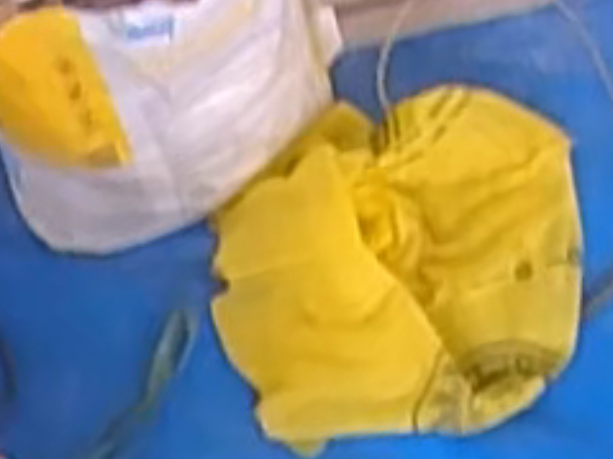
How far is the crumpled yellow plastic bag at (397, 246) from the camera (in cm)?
160.4
